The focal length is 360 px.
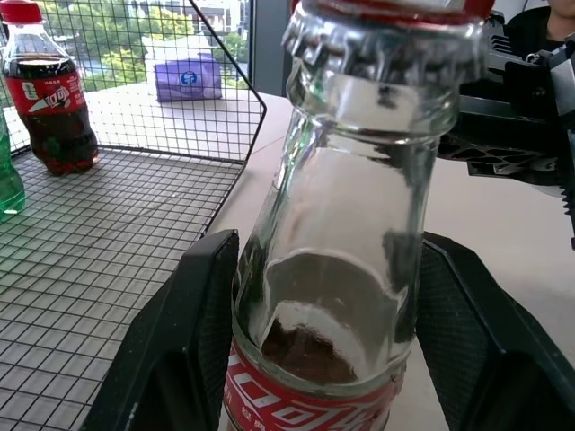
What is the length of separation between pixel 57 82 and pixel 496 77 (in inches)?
13.75

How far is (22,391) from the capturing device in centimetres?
17.0

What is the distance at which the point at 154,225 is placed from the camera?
0.300 meters

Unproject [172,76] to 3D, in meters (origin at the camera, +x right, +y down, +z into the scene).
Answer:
(-0.194, -0.234, 0.588)

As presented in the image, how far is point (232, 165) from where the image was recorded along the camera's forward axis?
408mm

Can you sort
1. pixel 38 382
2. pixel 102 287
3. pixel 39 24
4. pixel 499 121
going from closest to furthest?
pixel 499 121 < pixel 38 382 < pixel 102 287 < pixel 39 24

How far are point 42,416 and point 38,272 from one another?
0.115 m

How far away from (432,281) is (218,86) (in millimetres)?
638

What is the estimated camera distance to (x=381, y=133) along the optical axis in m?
0.067

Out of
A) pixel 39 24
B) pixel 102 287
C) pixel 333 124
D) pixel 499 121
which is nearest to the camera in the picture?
pixel 333 124

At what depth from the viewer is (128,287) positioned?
0.772 feet

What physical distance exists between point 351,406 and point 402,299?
28mm

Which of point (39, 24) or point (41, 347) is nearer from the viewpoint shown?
point (41, 347)

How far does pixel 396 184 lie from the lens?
71mm

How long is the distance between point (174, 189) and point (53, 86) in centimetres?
13.8

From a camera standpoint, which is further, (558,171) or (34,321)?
(34,321)

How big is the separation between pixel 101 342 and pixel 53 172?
9.61 inches

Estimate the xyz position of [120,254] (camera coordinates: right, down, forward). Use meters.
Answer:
(-0.125, 0.028, 0.264)

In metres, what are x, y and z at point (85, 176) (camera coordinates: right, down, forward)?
(-0.212, -0.043, 0.370)

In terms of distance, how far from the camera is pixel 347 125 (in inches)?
2.66

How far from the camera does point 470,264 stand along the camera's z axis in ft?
0.244

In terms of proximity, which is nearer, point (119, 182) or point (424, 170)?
point (424, 170)

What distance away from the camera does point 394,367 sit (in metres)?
0.084
